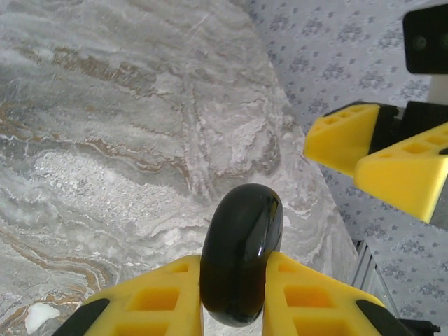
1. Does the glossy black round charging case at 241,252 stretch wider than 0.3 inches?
yes
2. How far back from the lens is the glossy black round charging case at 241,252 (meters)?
0.077
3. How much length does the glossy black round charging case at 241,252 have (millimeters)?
45
